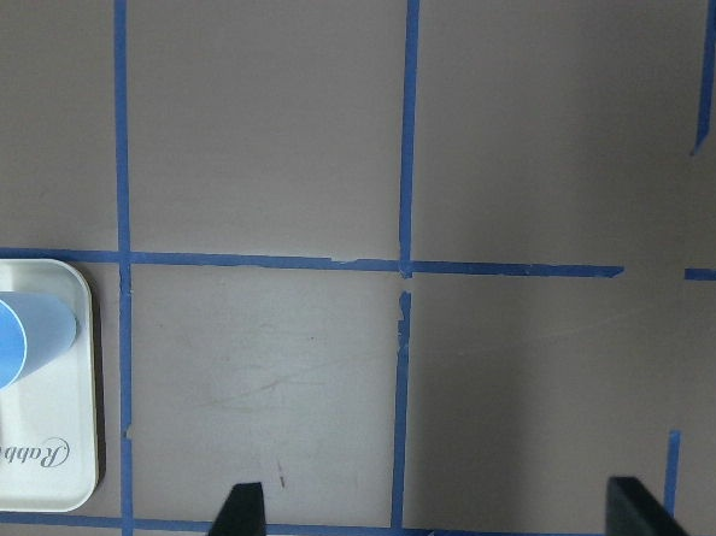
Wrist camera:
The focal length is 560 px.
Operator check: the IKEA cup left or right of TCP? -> left
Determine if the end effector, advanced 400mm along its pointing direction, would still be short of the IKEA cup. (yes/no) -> No.
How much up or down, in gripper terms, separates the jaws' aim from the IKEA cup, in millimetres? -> up: 5
